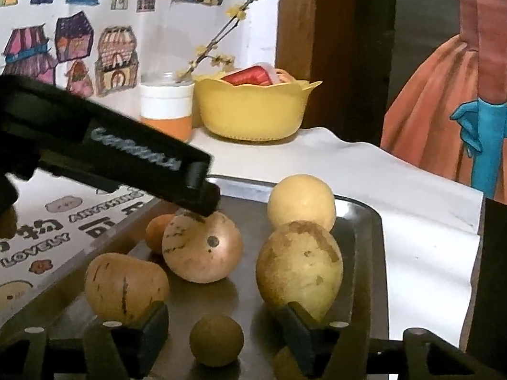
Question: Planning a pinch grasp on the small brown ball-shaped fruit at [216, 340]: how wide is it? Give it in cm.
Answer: 2.7 centimetres

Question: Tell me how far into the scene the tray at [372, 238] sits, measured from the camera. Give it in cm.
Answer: 27.7 centimetres

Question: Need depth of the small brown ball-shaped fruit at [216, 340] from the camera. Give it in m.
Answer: 0.165 metres

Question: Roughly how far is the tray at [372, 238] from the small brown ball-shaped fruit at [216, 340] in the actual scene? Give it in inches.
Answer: 6.8 inches

